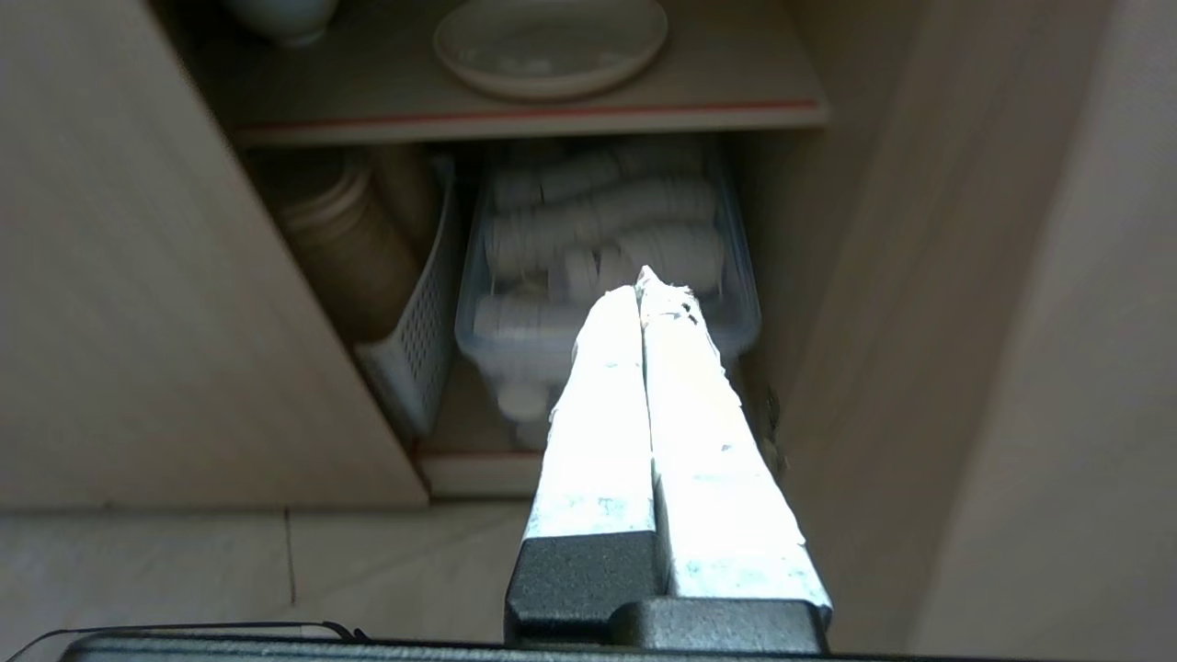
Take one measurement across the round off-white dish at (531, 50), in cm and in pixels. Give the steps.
Actual span ~ 18.6 cm
Edges: (435, 50), (658, 50)
Apparent span = 658 - 435 = 223 px
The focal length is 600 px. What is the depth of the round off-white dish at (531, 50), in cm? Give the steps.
Distance = focal length * actual span / apparent span = 600 * 18.6 / 223 = 50.0 cm
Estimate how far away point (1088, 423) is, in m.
0.231
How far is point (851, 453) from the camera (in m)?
0.448
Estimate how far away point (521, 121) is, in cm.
46.2
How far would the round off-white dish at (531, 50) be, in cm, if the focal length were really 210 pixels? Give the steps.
Distance = focal length * actual span / apparent span = 210 * 18.6 / 223 = 17.5 cm
